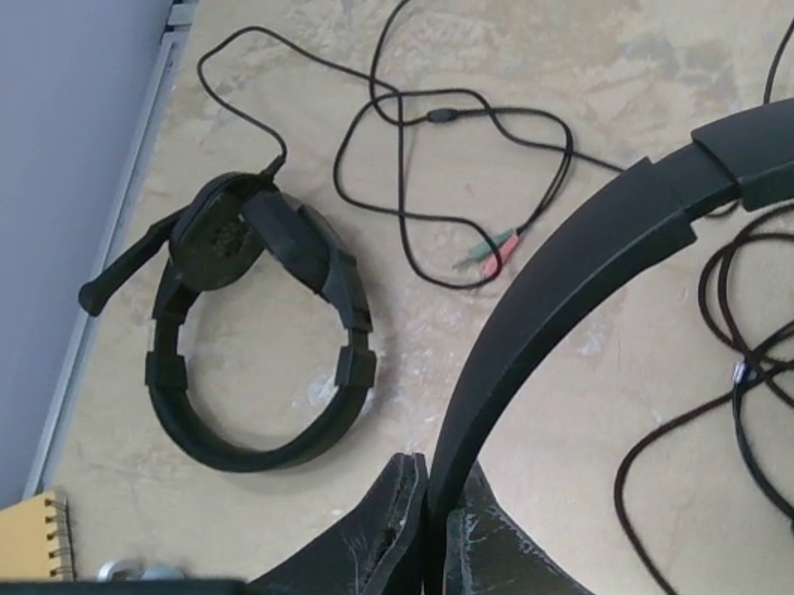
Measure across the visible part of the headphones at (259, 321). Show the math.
Actual size ≈ 16.6 cm
Edges: (151, 403), (349, 254)
Apparent size = √((349 - 151)² + (403 - 254)²) = 248 px
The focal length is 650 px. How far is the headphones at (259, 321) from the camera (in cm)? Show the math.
Distance from the camera = focal length × actual size / apparent size = 650 × 16.6 / 248 = 43.5 cm
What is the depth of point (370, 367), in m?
0.40
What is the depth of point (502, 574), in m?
0.08
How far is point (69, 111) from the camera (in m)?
0.52
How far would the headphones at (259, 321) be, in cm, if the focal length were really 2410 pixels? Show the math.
Distance from the camera = focal length × actual size / apparent size = 2410 × 16.6 / 248 = 161.3 cm
